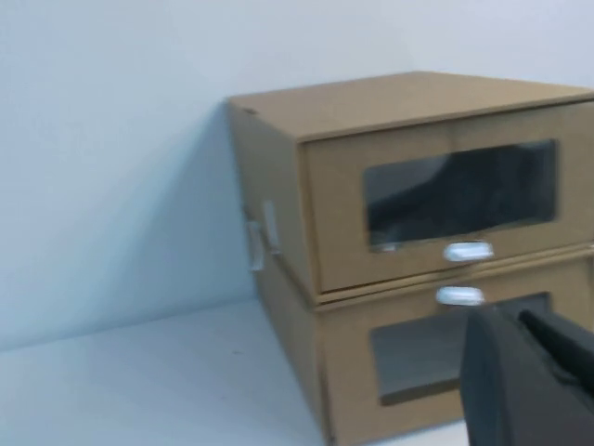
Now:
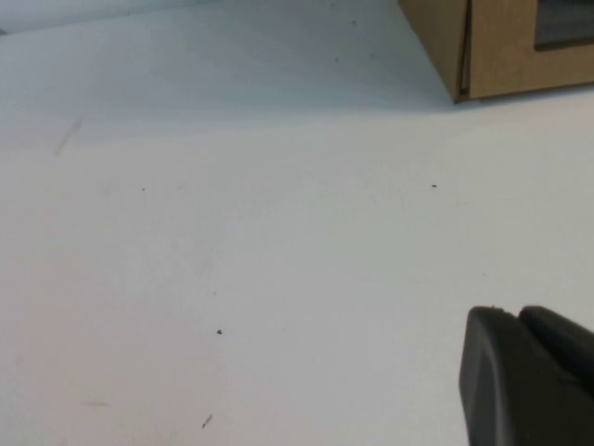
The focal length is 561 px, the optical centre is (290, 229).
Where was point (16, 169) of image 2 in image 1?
out of view
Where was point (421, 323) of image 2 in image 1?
out of view
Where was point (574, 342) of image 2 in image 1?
on the gripper
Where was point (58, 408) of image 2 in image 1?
out of view
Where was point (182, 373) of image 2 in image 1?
out of view
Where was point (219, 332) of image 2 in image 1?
out of view
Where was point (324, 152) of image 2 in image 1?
out of view
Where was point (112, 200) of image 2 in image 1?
out of view
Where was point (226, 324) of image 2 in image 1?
out of view
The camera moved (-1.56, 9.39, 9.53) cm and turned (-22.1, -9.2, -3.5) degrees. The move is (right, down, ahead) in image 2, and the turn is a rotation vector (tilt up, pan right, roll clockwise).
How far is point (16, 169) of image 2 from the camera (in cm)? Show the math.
Match in image 1: out of view, so can't triangulate
Estimated depth ≈ 46.4 cm
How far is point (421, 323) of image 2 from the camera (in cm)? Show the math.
Match in image 1: out of view, so can't triangulate
Estimated depth ≈ 29.3 cm
